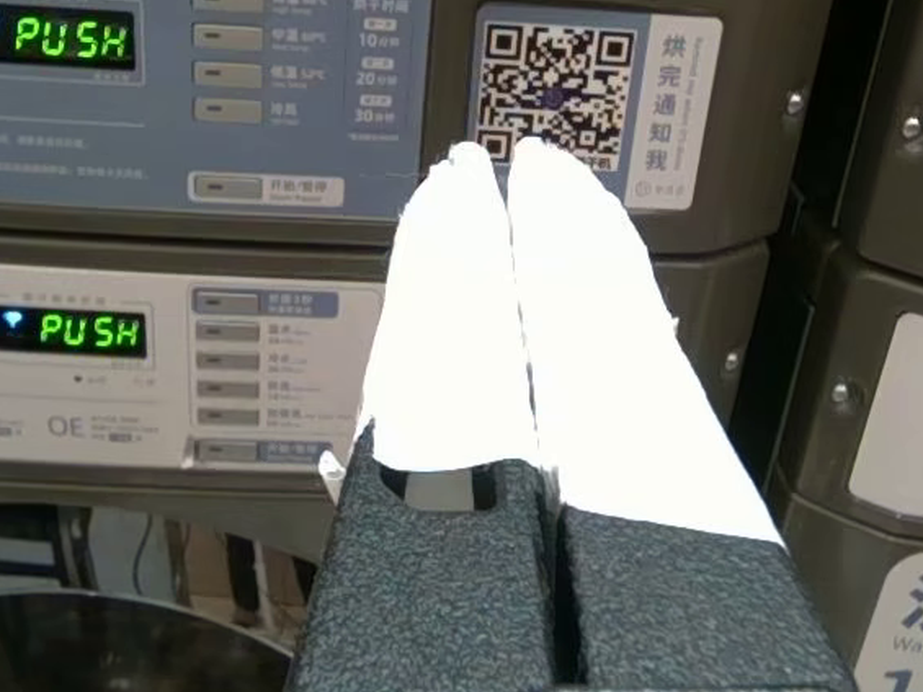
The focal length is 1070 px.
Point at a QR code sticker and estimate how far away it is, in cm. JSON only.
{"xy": [552, 74], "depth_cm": 43.9}
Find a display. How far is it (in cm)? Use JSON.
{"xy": [74, 36], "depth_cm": 42.3}
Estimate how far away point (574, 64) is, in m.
0.437
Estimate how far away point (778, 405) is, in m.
0.553
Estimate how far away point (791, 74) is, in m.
0.459
